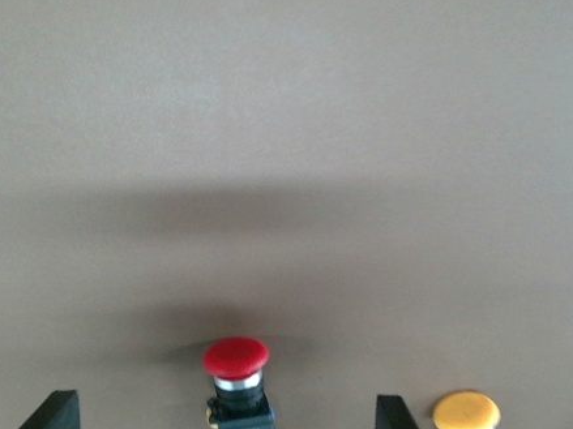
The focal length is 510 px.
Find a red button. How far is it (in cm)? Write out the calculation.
Location: (236, 359)
Edges: (202, 363), (270, 353)
Apparent span = √((270 − 202)² + (363 − 353)²) = 69 px
True span ≈ 3.9 cm
Depth = focal length × true span ÷ apparent span = 510 × 3.9 ÷ 69 = 28.8 cm
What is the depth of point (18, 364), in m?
0.306
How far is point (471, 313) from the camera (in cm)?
32.2
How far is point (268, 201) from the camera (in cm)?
30.1
